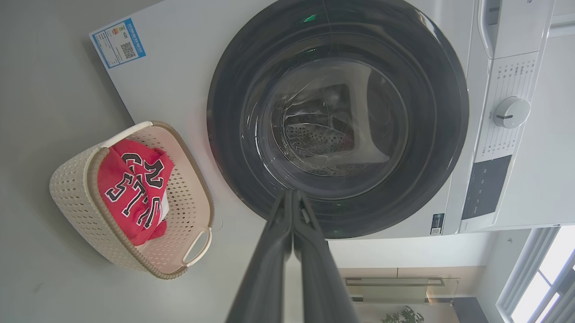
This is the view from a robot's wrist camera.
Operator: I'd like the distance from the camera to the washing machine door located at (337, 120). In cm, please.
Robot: About 44.1 cm.
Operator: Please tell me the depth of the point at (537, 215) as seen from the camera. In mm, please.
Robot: About 435 mm.
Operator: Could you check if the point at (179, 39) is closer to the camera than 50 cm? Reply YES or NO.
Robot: YES.
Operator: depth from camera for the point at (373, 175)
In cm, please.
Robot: About 45.8 cm.
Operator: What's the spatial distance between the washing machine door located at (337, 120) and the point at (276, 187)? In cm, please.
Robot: About 18.3 cm.
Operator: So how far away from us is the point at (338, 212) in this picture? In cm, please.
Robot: About 46.7 cm.
